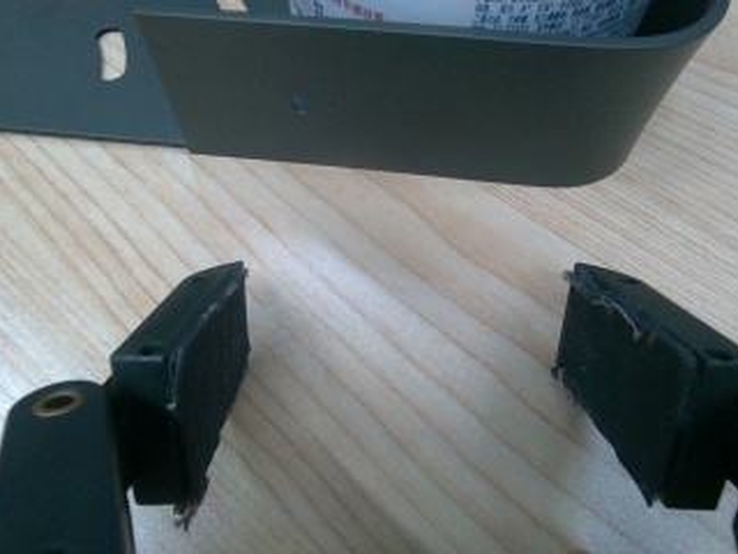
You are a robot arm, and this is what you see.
greater camera distance (the point at (x=656, y=116), the point at (x=291, y=28)): the point at (x=656, y=116)
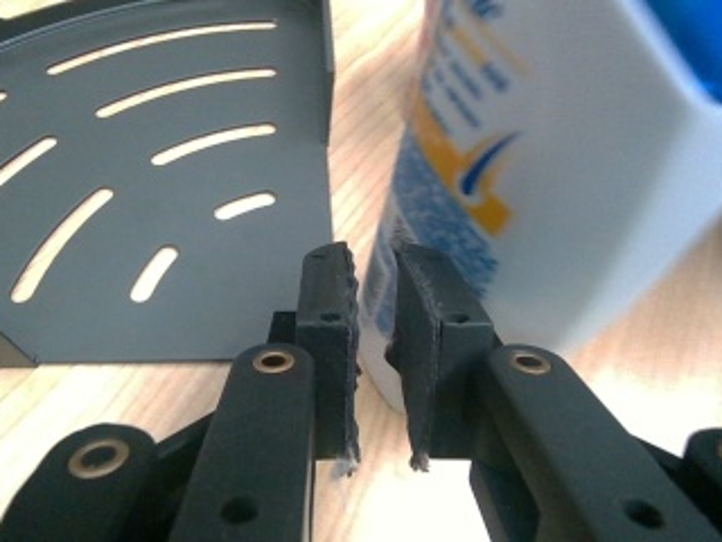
greater camera distance (the point at (x=206, y=387), the point at (x=599, y=175)): the point at (x=206, y=387)
